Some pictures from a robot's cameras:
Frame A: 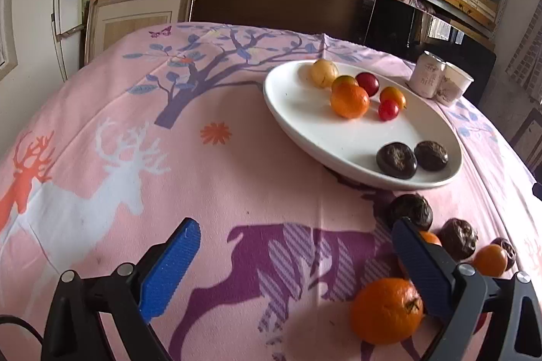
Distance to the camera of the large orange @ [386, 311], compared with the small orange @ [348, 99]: closer.
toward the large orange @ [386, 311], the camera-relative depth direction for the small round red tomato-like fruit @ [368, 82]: closer
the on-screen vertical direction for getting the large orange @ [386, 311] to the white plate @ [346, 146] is up
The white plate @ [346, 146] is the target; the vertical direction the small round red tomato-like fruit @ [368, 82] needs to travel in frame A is down.
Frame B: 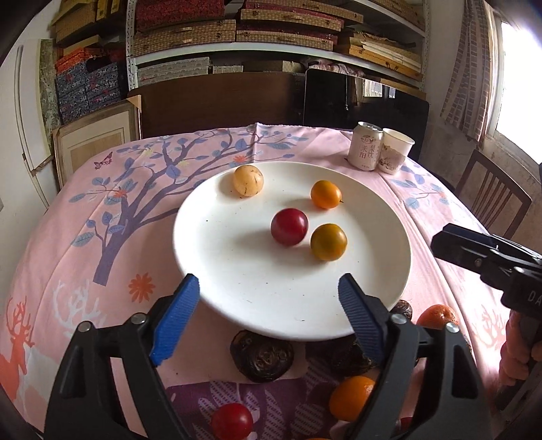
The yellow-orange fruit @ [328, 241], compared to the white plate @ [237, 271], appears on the right side in the image.
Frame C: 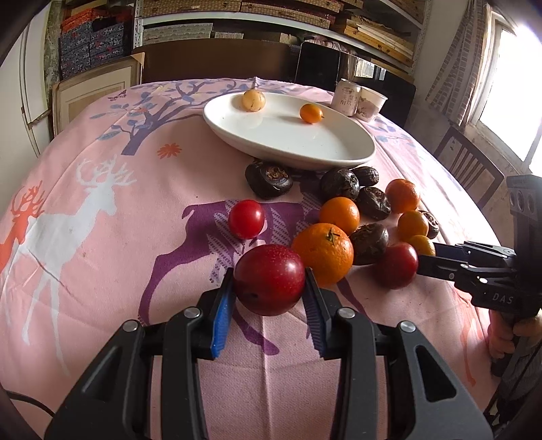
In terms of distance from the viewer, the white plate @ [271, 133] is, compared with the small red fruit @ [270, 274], farther.
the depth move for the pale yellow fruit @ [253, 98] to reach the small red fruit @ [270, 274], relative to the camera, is closer
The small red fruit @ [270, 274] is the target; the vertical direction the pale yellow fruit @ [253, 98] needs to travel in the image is down.
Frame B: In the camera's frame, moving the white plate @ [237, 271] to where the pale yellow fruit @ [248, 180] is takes 0.004 m to the right, 0.100 m up and 0.067 m forward.
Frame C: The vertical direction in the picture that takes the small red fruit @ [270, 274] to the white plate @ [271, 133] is up.
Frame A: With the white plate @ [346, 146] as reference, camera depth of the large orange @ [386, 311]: closer.
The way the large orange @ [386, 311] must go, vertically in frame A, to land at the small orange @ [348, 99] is up.
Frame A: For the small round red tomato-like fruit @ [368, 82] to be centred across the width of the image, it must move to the left.
